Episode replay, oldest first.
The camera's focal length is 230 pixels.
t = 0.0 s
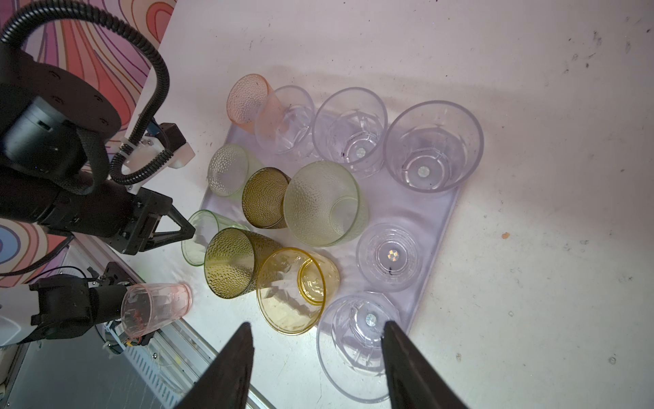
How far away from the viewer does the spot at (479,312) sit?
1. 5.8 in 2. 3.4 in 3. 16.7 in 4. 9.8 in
4
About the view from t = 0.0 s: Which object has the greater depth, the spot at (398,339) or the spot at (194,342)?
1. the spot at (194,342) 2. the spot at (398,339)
1
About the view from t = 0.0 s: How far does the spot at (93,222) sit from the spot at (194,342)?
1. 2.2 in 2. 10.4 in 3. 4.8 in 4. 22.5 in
2
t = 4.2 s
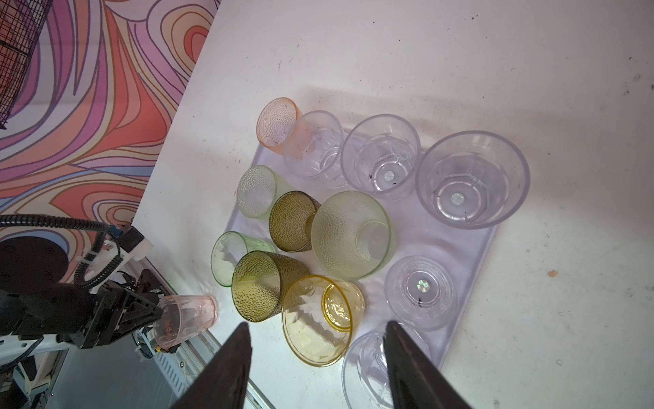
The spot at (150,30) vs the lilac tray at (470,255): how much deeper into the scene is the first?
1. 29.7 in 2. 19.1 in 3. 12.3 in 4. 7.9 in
3
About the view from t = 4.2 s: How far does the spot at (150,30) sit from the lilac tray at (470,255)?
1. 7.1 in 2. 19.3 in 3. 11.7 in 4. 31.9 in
4
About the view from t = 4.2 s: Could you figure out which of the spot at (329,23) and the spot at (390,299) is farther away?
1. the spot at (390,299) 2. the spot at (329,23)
2
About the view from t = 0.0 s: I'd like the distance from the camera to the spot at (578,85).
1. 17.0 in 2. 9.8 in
2
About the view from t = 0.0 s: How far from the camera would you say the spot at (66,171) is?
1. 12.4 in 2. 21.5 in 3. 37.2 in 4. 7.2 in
4
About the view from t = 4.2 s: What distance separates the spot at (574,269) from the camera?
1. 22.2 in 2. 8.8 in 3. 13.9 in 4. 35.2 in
2
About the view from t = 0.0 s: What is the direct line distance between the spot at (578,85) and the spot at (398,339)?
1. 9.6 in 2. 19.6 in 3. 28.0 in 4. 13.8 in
4
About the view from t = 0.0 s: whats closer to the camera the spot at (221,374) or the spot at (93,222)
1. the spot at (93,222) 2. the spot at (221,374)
2
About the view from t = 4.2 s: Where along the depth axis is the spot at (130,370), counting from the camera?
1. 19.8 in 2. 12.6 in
1
